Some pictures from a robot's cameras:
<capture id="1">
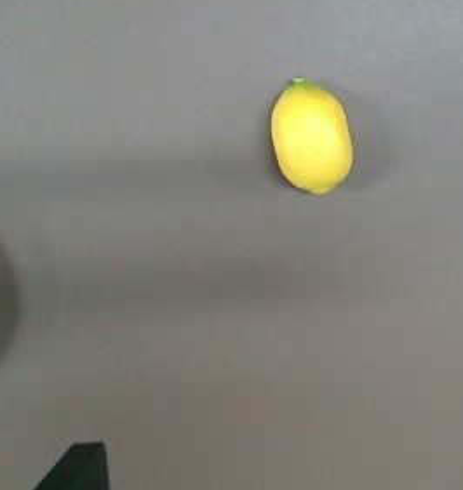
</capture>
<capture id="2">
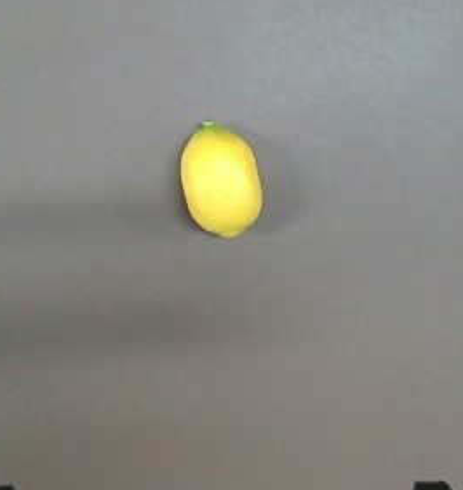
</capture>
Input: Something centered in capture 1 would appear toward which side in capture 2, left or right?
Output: left
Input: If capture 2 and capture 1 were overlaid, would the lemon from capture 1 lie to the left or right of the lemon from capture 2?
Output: right
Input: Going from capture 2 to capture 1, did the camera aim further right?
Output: no
